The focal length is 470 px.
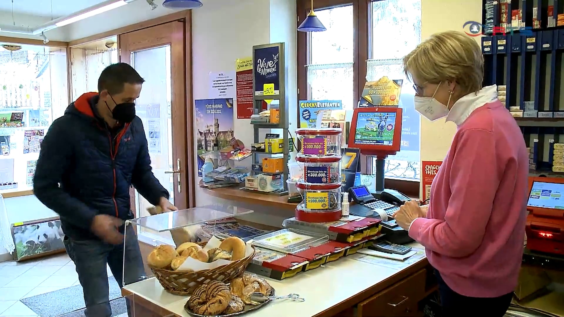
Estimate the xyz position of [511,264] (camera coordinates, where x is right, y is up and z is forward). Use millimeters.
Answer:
(681, -316, 1386)

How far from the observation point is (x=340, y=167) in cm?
242

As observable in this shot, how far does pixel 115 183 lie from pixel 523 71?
1.91 metres

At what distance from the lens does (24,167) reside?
5387 mm

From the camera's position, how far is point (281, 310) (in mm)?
1482

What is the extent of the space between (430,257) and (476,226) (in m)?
0.24

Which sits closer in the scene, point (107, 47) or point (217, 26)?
point (217, 26)

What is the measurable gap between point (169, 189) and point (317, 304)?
10.0ft

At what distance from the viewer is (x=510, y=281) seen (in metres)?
1.40

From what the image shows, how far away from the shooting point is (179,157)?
4023 millimetres

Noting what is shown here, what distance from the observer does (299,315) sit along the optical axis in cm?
145

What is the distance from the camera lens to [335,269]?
6.07ft

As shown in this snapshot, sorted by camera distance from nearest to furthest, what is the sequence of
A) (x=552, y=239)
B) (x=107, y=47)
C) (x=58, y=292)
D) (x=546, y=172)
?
(x=552, y=239) → (x=546, y=172) → (x=58, y=292) → (x=107, y=47)

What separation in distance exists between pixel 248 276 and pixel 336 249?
1.54 ft

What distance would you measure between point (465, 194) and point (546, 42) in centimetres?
102

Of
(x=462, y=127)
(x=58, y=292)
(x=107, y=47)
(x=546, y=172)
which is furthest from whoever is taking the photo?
(x=107, y=47)

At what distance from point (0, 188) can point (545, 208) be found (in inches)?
210

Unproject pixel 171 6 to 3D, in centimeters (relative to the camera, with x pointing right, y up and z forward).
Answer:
(-62, 85, 262)

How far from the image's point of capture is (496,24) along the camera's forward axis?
2.04 m

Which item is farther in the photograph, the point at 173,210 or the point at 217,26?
the point at 217,26

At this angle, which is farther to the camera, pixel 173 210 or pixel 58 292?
pixel 58 292

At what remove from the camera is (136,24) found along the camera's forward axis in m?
4.35

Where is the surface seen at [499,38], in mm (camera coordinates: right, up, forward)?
(937, 515, 2012)
